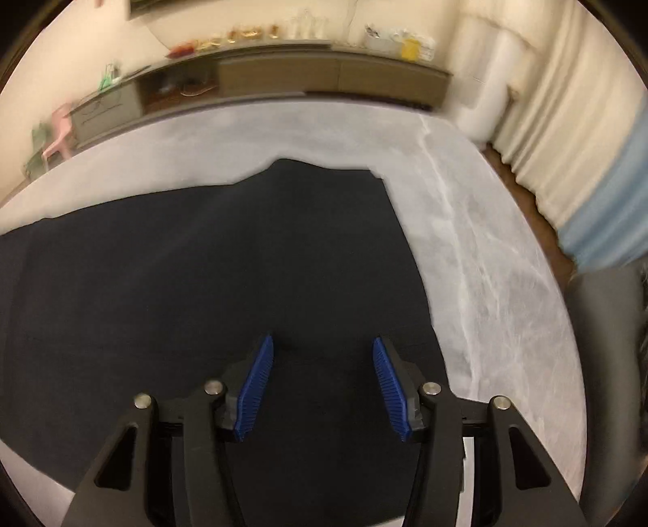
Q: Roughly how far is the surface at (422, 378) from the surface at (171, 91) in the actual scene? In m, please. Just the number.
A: 1.688
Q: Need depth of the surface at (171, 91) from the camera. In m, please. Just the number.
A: 0.959
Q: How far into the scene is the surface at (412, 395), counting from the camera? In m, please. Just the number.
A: 0.072
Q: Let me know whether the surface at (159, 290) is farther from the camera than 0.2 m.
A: No
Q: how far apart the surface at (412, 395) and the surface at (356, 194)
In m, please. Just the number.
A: 0.165
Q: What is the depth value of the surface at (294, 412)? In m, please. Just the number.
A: 0.113
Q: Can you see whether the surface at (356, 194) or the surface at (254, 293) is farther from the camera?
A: surface at (356, 194)
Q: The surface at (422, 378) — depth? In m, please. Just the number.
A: 0.083
